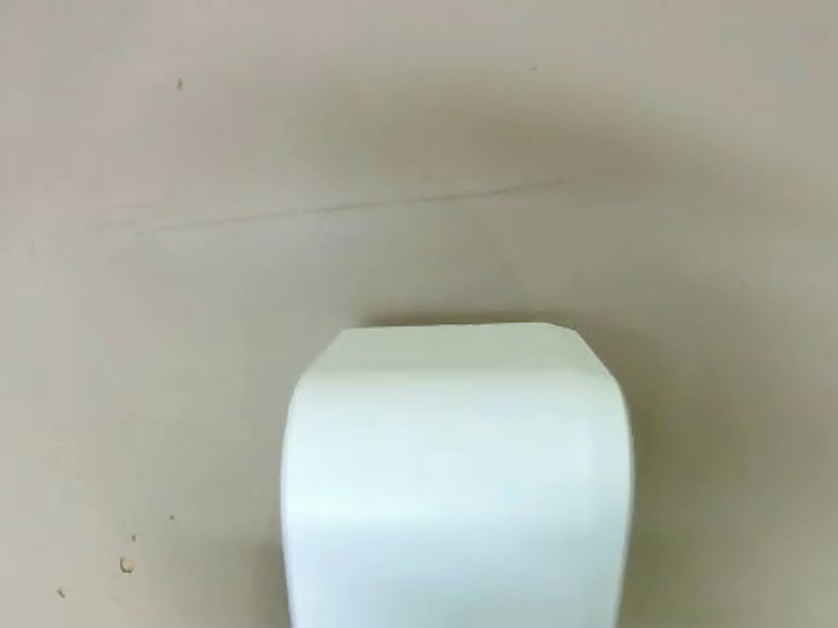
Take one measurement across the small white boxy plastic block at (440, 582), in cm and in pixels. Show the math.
True size ≈ 4.4 cm
Opposite edges: (288, 588), (620, 577)
Apparent size = √((620 − 288)² + (588 − 577)²) = 332 px
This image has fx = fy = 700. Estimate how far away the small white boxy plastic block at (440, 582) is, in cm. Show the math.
Depth = focal length × true size / apparent size = 700 × 4.4 / 332 = 9.3 cm
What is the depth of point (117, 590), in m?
0.180
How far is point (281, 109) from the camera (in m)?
0.135
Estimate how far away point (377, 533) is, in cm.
8.7
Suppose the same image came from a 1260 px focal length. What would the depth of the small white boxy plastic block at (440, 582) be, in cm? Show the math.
Depth = focal length × true size / apparent size = 1260 × 4.4 / 332 = 16.7 cm
